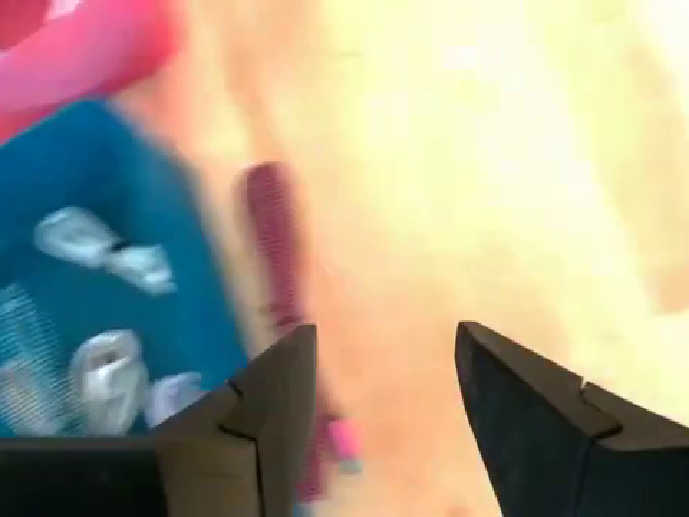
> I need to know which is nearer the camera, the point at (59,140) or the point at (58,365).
the point at (59,140)
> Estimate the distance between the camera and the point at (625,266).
0.207 m
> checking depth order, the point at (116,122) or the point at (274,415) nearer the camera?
the point at (274,415)
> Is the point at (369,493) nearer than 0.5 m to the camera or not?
yes
